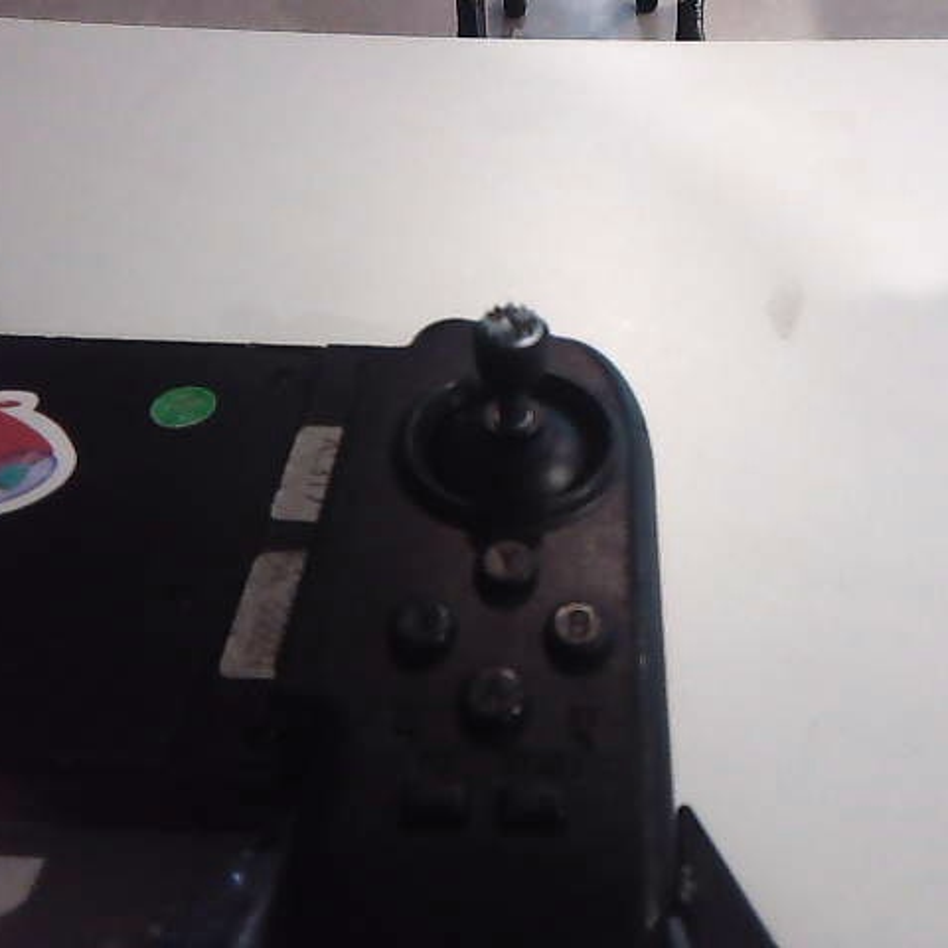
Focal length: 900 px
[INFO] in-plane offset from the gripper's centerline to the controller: Left: 2 centimeters; up: 1 centimeter.
